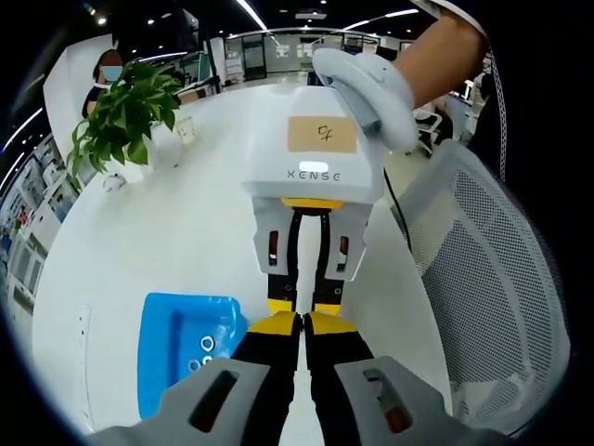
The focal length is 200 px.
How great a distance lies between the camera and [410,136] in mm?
71

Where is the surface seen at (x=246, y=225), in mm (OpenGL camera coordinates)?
(-85, -3, -299)

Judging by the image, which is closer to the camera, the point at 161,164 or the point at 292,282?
the point at 292,282

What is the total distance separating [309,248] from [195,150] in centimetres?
47.6

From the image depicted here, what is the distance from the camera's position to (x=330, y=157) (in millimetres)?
69

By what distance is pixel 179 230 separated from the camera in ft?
0.968

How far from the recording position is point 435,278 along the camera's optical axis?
0.243 metres

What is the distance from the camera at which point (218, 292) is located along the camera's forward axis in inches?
8.87

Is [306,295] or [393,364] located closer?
[393,364]

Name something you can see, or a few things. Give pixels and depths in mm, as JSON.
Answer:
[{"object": "tan paper label", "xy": [321, 135], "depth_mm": 69}]

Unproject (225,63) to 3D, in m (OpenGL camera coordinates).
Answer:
(-2.086, 4.443, -3.790)

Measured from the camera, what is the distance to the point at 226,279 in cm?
23.8

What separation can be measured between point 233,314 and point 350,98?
7.36 inches

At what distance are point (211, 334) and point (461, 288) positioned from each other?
1.100ft

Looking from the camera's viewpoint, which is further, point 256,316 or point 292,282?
point 256,316

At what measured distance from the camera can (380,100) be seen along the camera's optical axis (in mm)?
66

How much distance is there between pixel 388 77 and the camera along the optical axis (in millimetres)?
60

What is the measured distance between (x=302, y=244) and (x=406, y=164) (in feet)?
6.262
